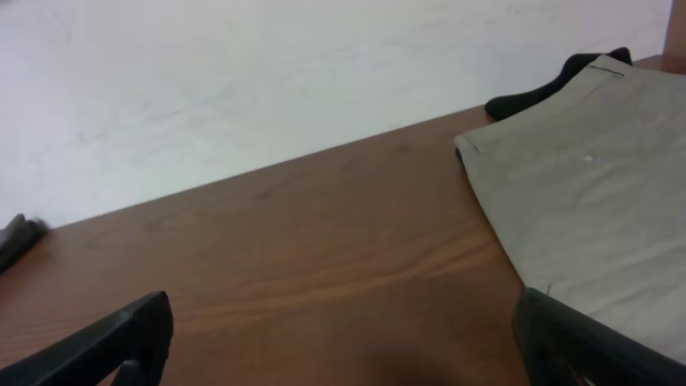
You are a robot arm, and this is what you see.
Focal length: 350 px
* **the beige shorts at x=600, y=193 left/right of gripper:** right
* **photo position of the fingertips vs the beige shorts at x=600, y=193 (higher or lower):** lower
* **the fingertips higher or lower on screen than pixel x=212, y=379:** higher
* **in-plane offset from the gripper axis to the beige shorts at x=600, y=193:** right by 21.4 cm and down by 4.9 cm
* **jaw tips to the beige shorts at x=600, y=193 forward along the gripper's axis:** 18.8 cm
